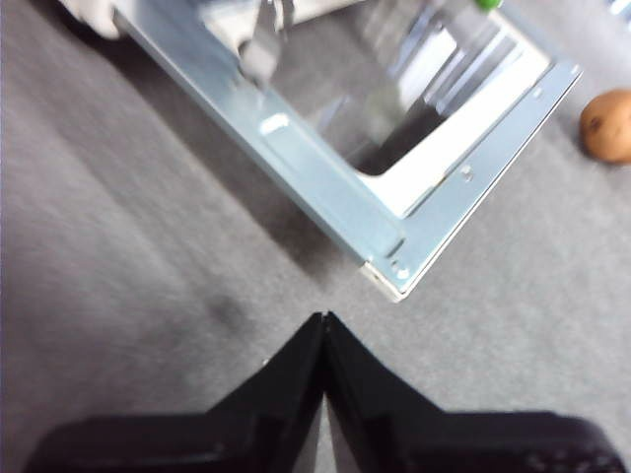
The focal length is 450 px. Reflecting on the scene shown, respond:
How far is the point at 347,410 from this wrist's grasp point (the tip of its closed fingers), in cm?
3.8

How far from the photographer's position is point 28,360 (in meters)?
0.144

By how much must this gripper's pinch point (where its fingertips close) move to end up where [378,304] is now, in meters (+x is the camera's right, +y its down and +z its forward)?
(0.026, 0.003, 0.094)

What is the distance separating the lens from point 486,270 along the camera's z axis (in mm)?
264

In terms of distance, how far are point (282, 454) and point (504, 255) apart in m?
0.238

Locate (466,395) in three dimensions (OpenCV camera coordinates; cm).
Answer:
(6.9, 7.6, 21.6)

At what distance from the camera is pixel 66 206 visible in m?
0.172

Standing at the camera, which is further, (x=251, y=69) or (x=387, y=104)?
(x=387, y=104)

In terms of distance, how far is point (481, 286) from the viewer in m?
0.256

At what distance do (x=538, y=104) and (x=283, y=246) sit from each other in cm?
19.7

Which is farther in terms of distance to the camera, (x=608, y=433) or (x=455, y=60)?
(x=455, y=60)

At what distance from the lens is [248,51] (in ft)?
0.592

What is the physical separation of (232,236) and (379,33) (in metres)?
0.214

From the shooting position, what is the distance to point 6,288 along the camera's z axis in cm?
15.1

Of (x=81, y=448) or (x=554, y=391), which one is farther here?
(x=554, y=391)

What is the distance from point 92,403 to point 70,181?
86 mm

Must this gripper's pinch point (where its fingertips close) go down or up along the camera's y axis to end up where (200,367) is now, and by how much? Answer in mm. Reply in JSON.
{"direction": "down", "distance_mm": 19}

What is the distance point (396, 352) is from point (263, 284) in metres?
0.070

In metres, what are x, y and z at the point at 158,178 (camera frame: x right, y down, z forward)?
(-0.071, -0.025, 0.195)

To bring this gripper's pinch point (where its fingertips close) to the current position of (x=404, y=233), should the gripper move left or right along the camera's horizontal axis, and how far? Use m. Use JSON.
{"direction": "right", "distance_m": 0.032}

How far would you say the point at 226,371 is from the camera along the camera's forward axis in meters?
0.171

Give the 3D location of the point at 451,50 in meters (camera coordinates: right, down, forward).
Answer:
(0.104, -0.152, 0.366)

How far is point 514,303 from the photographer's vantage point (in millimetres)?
261

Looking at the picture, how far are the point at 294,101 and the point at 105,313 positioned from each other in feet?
0.506

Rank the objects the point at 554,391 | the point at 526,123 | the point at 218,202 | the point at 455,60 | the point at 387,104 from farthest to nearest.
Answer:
the point at 455,60 → the point at 387,104 → the point at 526,123 → the point at 554,391 → the point at 218,202

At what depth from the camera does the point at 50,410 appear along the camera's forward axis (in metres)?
0.141

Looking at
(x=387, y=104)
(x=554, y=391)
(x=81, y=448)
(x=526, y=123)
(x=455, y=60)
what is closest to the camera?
(x=81, y=448)
